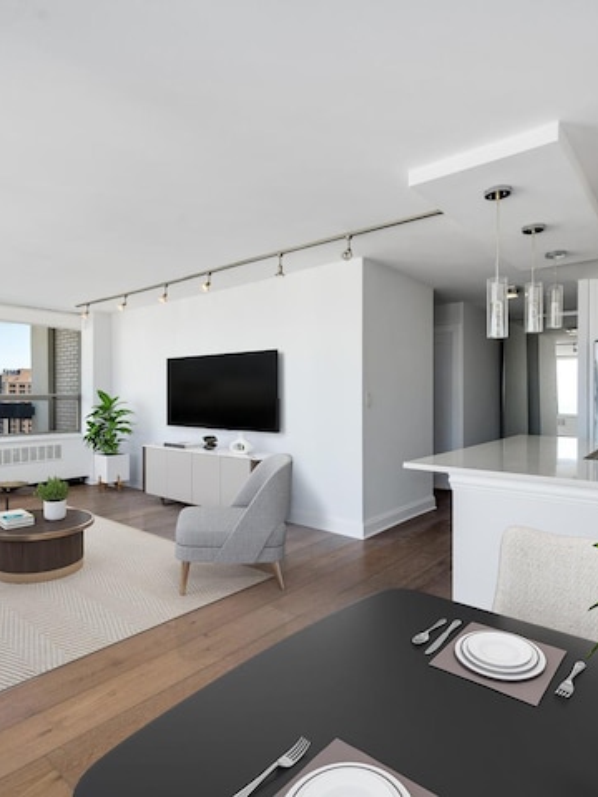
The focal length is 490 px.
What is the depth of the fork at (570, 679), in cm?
102.0
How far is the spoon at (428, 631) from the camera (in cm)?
124.2
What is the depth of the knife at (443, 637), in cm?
122.8
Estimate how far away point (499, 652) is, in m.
1.109
